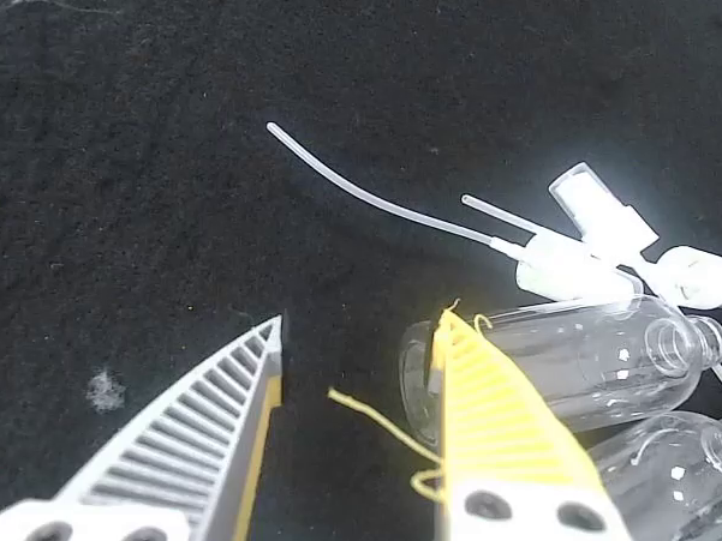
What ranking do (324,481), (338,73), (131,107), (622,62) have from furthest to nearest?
(622,62) > (338,73) > (131,107) > (324,481)

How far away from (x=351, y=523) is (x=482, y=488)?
0.104 m

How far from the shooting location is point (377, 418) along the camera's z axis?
7.22 inches

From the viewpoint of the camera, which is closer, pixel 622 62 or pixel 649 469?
pixel 649 469

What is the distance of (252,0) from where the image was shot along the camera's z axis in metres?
0.238

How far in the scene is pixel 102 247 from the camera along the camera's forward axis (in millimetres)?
185

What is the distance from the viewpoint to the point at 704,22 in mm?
300

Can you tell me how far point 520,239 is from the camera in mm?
221

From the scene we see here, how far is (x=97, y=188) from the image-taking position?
0.192 meters

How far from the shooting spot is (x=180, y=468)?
0.085 metres

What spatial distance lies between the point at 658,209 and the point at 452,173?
0.312 feet

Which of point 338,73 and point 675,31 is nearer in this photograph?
point 338,73

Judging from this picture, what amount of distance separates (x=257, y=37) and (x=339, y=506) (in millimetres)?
187

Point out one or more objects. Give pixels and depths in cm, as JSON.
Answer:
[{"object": "long white tube", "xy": [373, 197], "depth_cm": 21.4}]

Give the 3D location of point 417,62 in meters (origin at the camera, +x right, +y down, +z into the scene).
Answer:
(0.025, -0.093, 0.244)

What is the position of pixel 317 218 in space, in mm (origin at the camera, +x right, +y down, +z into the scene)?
(-16, -20, 206)

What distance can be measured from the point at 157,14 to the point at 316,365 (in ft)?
0.527

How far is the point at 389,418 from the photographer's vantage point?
0.605 ft
